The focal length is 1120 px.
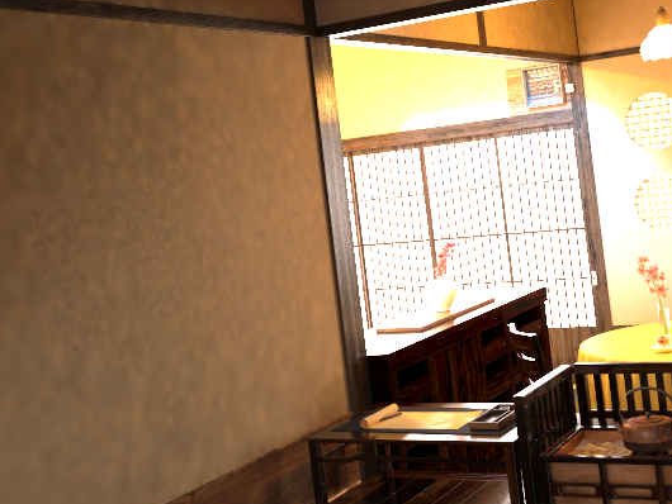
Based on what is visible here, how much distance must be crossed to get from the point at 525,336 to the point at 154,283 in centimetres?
211

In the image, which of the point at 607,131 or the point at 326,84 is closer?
the point at 326,84

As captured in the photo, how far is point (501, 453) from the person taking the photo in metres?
6.28

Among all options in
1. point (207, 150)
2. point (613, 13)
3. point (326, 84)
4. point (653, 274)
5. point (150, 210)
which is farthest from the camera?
point (613, 13)

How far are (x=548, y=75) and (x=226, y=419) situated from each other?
5.09 metres

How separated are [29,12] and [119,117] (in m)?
0.50

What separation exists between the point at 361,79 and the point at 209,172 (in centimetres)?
520

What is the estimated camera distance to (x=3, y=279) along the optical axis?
11.1ft

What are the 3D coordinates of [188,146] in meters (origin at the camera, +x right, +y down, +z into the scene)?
(-0.55, -0.40, 4.18)

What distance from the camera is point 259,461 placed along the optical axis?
14.5ft

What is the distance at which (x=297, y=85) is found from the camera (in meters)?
4.88

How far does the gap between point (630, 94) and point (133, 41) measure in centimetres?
518

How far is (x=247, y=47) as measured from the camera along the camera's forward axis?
4.57 metres

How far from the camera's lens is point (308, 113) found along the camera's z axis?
495 cm

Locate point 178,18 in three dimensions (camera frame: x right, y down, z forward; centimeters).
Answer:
(-59, -87, 415)

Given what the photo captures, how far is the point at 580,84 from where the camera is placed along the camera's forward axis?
840 centimetres

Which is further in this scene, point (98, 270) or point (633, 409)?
point (633, 409)

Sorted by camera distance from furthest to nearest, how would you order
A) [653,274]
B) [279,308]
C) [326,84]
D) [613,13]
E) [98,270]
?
[613,13] > [653,274] > [326,84] > [279,308] > [98,270]

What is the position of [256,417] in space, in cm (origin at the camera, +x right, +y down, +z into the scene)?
(-31, 64, 446)

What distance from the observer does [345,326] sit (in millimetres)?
5071

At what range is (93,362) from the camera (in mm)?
3681

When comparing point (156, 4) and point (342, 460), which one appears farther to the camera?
point (342, 460)

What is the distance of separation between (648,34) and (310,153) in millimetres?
3725
